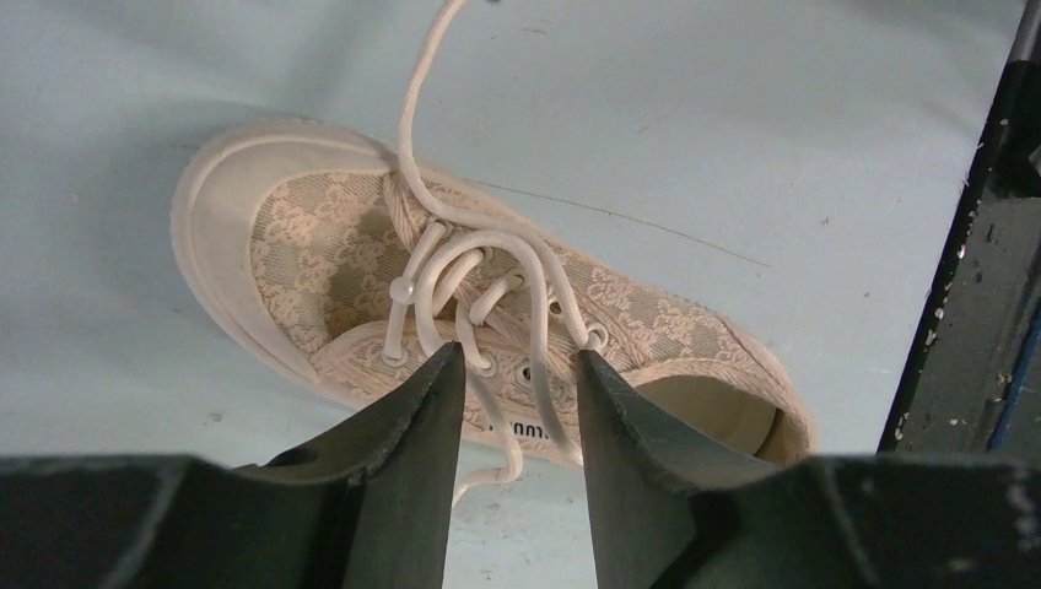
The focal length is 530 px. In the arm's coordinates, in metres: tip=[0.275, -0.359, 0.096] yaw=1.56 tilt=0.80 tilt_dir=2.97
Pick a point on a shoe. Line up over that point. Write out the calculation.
Shoe: at (334, 236)
Spot straight below the gripper: (505, 344)
Gap right in the picture ≈ -0.056 m
Gap up in the picture ≈ 0.035 m
Picture right, in the arm's axes = (cos(yaw), sin(yaw)) = (cos(1.56), sin(1.56)) = (0.011, 1.000)
Picture up, in the arm's axes = (-sin(yaw), cos(yaw)) = (-1.000, 0.011)
Move = gap right × picture right + gap up × picture up = -0.056 × (0.011, 1.000) + 0.035 × (-1.000, 0.011) = (-0.036, -0.056) m
New position = tip + move = (0.275, -0.359) + (-0.036, -0.056) = (0.239, -0.415) m
Distance to move = √((-0.036)² + (-0.056)²) = 0.067 m
Lined up before moving (within 0.02 m)? 0.067 ≥ 0.02, so no
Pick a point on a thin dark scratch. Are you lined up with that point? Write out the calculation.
Thin dark scratch: at (728, 250)
Spot straight below the gripper: (505, 344)
Gap right in the picture ≈ 0.115 m
Gap up in the picture ≈ 0.029 m
Picture right, in the arm's axes = (cos(yaw), sin(yaw)) = (cos(1.56), sin(1.56)) = (0.011, 1.000)
Picture up, in the arm's axes = (-sin(yaw), cos(yaw)) = (-1.000, 0.011)
Move = gap right × picture right + gap up × picture up = 0.115 × (0.011, 1.000) + 0.029 × (-1.000, 0.011) = (-0.028, 0.115) m
New position = tip + move = (0.275, -0.359) + (-0.028, 0.115) = (0.247, -0.244) m
Distance to move = √((-0.028)² + 0.115²) = 0.118 m
Lined up (within 0.02 m)? 0.118 ≥ 0.02, so no
